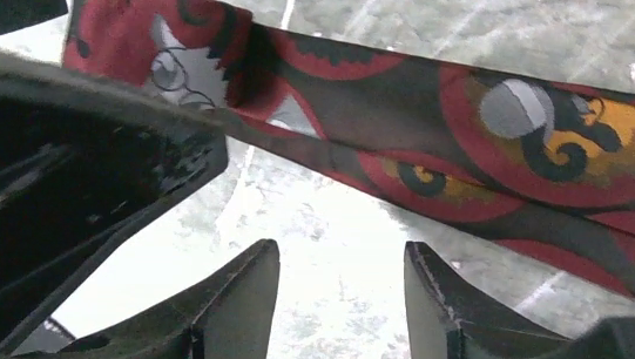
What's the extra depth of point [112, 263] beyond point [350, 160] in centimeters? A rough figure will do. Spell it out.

nine centimetres

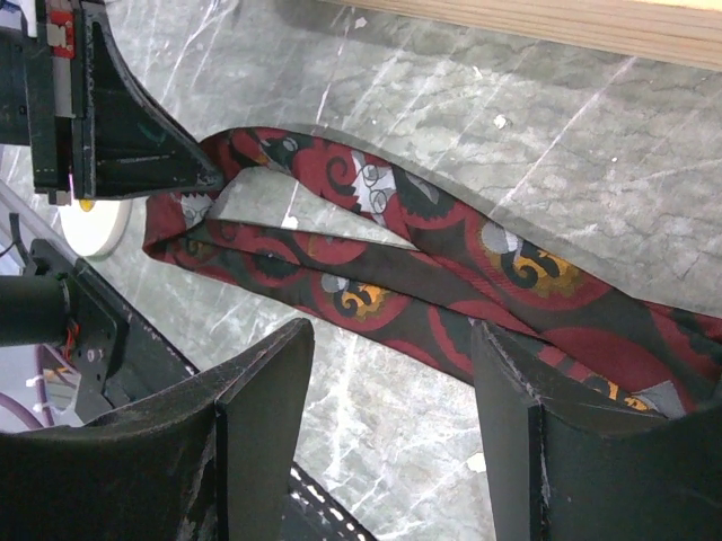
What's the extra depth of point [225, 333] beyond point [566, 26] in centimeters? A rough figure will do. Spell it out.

sixteen centimetres

